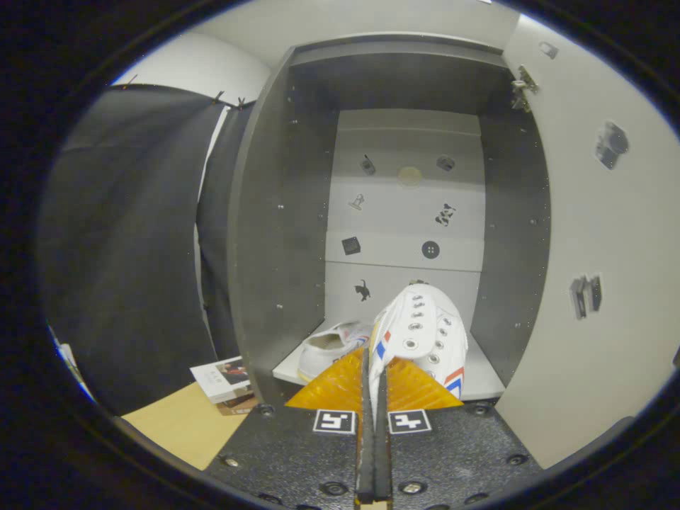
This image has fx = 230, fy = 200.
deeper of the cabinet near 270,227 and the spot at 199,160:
The spot at 199,160
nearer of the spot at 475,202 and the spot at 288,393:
The spot at 288,393
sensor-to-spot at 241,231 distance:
24.1 centimeters
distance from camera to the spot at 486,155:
37.6 centimeters
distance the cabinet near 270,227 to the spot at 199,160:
87.7 centimeters
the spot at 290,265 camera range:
35.7 centimeters
